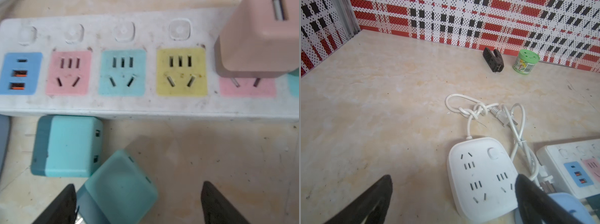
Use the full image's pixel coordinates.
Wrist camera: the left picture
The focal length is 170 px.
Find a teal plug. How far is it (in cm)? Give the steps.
Position in the image: (116, 199)
Opposite edges: (90, 176), (137, 223)
Apparent size = sqrt((137 - 90)^2 + (223 - 176)^2) = 66 px
True size: about 4.1 cm
Depth = focal length * true size / apparent size = 170 * 4.1 / 66 = 10.6 cm
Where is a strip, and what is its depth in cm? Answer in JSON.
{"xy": [127, 105], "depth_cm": 11.8}
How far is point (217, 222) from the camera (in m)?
0.079
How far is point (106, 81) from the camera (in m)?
0.124
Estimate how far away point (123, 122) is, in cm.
14.6
